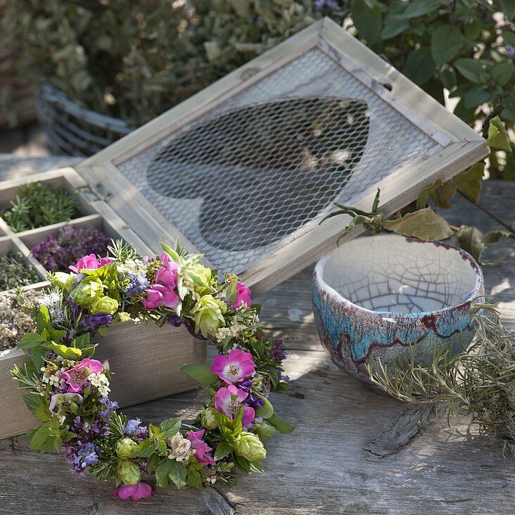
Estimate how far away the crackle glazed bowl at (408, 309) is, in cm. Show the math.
Opposite edges: (311, 295), (484, 295)
True span ≈ 12.7 cm
Apparent span = 484 − 311 = 173 px
Focal length ≈ 2170 px
Distance from the camera = focal length × true span / apparent span = 2170 × 12.7 / 173 = 159.3 cm
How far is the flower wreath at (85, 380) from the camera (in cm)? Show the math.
Opposite edges: (12, 376), (285, 376)
True span ≈ 19.0 cm
Apparent span = 285 − 12 = 273 px
Distance from the camera = focal length × true span / apparent span = 2170 × 19.0 / 273 = 151.0 cm
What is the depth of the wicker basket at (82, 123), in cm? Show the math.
Opposite edges: (40, 88), (131, 132)
True span ≈ 9.8 cm
Apparent span = √((131 − 40)² + (132 − 88)²) = 101 px
Distance from the camera = focal length × true span / apparent span = 2170 × 9.8 / 101 = 210.6 cm
